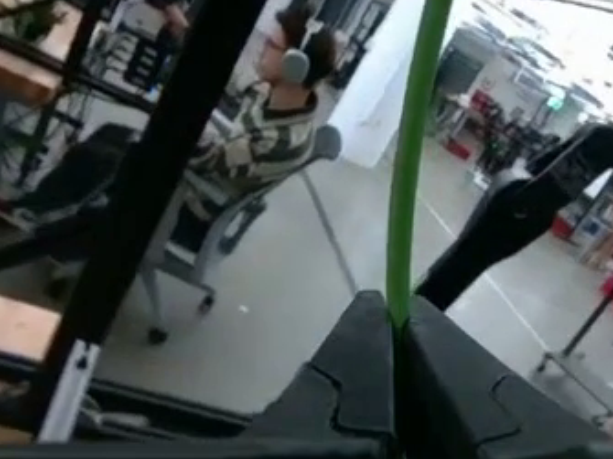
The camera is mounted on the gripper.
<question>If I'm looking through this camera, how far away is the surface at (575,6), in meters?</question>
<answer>4.75</answer>
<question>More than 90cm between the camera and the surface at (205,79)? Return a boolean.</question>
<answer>False</answer>
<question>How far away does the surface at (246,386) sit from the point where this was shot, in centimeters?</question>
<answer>219</answer>
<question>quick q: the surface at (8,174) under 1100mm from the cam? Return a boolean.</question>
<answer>False</answer>
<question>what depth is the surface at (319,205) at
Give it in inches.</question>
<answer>176</answer>
